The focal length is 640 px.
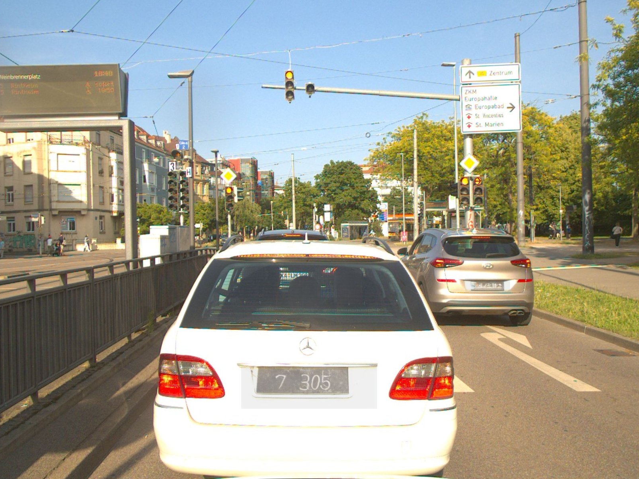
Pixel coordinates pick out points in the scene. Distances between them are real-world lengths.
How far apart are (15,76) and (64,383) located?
14.7 feet

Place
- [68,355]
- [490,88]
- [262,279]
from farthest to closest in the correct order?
[490,88]
[68,355]
[262,279]

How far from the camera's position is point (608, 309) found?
11.7 m

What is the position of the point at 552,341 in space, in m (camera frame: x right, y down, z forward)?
(3.46, 1.44, 9.66)

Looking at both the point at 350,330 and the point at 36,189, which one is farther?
the point at 36,189

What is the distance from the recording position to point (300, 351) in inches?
128

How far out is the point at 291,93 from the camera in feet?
61.8

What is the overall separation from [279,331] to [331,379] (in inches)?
14.1

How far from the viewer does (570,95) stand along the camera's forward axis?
29236 millimetres

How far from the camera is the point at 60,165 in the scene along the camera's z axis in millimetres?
72812

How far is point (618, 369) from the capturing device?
761 centimetres

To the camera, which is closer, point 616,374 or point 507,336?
point 616,374

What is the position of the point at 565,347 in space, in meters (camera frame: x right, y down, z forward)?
(3.44, 1.45, 9.09)

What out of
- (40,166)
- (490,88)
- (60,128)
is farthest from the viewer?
(40,166)

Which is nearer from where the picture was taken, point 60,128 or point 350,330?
point 350,330

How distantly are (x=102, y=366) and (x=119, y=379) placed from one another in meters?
0.28

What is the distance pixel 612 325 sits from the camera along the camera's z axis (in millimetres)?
10144

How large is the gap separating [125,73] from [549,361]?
6.55 metres

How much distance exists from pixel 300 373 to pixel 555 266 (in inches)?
896

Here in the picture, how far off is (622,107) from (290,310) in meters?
24.7

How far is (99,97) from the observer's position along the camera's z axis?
8.33 metres

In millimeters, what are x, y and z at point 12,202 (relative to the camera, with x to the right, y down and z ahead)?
(-36117, -4187, 75288)

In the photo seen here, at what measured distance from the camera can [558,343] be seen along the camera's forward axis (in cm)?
945
